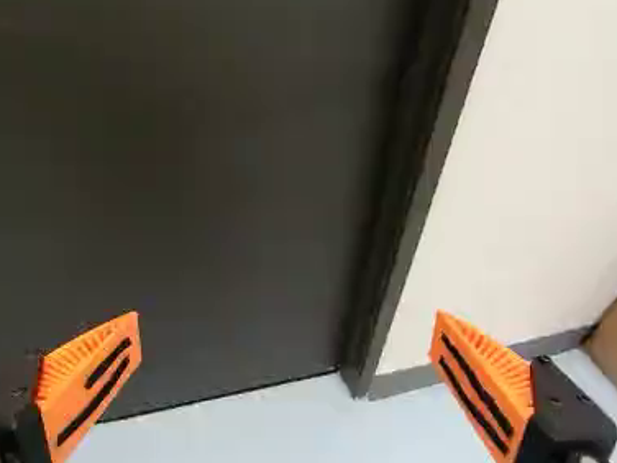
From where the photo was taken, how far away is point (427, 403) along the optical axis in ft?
3.31

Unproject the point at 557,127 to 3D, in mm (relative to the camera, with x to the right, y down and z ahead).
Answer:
(384, -163, 646)

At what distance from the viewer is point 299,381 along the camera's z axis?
39.99 inches

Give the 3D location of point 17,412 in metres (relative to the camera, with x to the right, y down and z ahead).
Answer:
(-0.083, 0.052, 0.104)

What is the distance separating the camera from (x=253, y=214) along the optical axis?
2.146 feet

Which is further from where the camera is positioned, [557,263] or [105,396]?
[557,263]

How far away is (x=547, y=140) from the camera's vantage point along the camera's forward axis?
0.66m

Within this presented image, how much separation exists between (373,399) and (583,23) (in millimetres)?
854

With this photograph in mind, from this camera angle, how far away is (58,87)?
0.45m

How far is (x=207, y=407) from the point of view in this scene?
0.94m

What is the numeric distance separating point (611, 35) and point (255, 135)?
1.663 ft

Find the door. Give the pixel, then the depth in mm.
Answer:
(95, 104), 472 mm

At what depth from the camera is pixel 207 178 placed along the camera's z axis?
0.59 meters

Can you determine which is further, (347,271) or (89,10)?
(347,271)

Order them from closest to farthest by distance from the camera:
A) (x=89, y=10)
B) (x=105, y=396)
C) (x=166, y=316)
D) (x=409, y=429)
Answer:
(x=105, y=396), (x=89, y=10), (x=166, y=316), (x=409, y=429)

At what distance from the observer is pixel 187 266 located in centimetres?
69.4

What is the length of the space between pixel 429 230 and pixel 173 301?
0.49 metres

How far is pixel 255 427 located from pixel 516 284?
2.214ft
